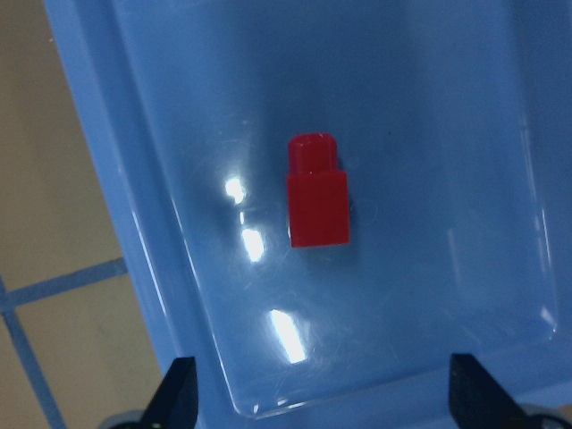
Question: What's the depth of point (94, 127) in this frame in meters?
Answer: 0.202

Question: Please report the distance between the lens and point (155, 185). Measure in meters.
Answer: 0.227

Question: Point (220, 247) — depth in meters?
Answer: 0.241

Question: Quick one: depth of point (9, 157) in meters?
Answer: 0.227

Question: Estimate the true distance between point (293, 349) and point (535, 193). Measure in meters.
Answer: 0.171

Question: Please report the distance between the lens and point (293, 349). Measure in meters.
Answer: 0.255

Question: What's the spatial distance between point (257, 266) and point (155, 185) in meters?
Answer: 0.074

